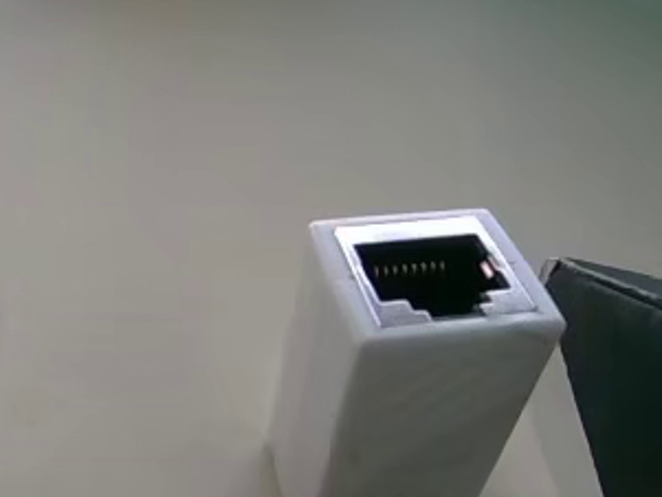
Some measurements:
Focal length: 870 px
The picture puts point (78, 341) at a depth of 11.1cm.
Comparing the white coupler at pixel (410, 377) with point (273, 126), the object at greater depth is point (273, 126).
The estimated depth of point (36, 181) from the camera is 13.3cm.
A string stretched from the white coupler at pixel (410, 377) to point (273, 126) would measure 8.3cm.
